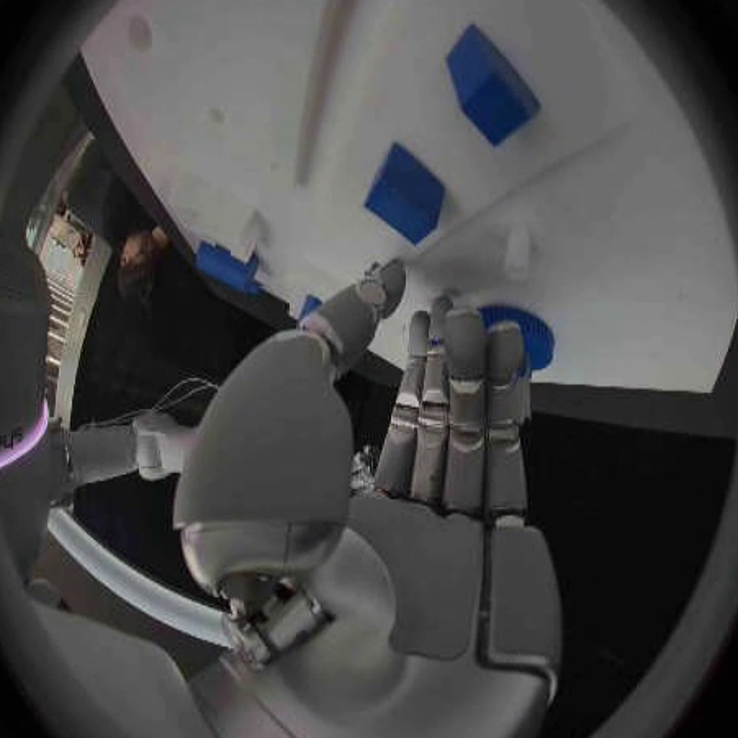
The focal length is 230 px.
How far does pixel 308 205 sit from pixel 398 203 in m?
0.071

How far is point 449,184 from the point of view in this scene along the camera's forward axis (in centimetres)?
6.1

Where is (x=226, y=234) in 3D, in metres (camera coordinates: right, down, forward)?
(-0.114, -0.087, 0.143)

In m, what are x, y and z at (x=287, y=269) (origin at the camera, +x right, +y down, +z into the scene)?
(-0.078, -0.077, 0.194)

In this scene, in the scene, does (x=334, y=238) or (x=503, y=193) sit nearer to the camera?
(x=503, y=193)

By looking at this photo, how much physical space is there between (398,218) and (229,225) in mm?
142

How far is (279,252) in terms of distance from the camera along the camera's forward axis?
169 mm

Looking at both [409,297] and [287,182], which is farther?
[409,297]

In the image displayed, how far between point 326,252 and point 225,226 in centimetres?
8.5

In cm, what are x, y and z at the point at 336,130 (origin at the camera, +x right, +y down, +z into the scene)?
(-1.1, -6.9, 6.1)

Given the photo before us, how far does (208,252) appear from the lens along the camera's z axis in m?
0.167

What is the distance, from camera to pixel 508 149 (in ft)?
0.139

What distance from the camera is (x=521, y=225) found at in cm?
6.4

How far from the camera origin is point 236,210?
12.0 cm

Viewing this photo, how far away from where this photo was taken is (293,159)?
72 millimetres

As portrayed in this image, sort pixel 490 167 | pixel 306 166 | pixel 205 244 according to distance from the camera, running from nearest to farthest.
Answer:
pixel 490 167 < pixel 306 166 < pixel 205 244

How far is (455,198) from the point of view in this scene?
0.213 feet

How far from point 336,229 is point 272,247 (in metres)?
0.083

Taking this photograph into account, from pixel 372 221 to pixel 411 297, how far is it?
2.39 inches

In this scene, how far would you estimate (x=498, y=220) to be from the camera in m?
0.069

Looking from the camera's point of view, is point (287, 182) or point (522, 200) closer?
point (522, 200)

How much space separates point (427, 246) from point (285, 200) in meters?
0.082

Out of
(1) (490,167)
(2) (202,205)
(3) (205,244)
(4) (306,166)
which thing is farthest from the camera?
(3) (205,244)
